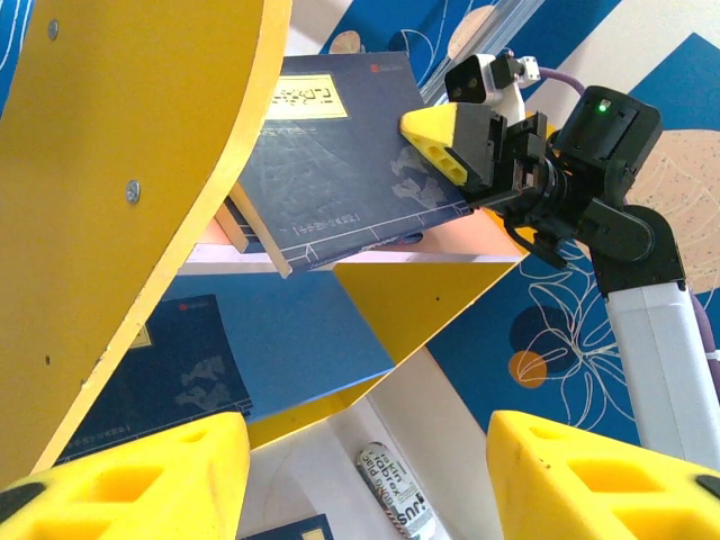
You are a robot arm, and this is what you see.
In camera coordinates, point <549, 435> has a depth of 0.078 metres.
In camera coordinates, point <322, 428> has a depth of 0.709 metres.
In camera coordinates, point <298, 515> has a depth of 0.581 metres.
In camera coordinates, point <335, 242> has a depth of 0.236 metres.
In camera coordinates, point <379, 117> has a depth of 0.296 metres.
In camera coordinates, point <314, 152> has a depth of 0.252 metres.
